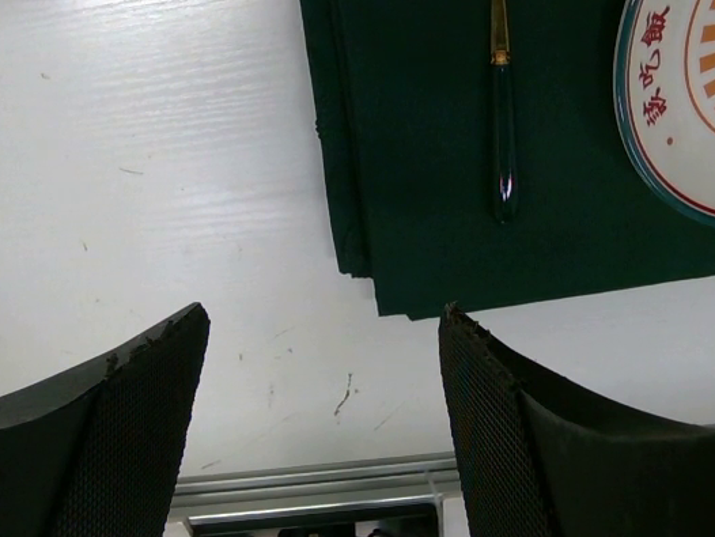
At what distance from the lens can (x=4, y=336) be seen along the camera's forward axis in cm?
32.0

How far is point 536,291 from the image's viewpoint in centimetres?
30.9

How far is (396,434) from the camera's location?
386 millimetres

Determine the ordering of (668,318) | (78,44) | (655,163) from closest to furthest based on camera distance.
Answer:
(78,44) → (655,163) → (668,318)

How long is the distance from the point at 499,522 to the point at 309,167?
20.8 centimetres

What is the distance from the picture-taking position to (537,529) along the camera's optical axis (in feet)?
0.249

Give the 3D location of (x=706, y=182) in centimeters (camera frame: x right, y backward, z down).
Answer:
(17.2, -26.5, -4.2)

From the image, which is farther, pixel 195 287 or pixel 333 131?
pixel 195 287

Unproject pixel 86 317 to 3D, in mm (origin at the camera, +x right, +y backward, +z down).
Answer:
(-163, -315, 29)

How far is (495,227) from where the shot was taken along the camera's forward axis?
0.285 m

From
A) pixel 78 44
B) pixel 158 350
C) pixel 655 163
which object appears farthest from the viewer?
pixel 655 163

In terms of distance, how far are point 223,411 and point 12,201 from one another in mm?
185

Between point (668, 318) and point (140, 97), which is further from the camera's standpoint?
point (668, 318)

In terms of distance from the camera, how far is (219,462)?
39.5 cm

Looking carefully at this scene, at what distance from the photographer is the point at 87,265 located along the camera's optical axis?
29.6cm

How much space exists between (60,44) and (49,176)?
6.8 centimetres

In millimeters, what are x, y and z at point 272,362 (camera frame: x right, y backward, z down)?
(-54, -342, 60)

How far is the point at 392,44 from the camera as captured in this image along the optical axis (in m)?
0.231

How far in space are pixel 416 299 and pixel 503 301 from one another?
0.168 feet

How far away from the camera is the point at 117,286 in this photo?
0.998 ft

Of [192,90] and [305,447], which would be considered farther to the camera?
[305,447]

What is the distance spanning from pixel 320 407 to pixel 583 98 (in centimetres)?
24.8

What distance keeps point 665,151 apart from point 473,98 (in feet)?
0.315
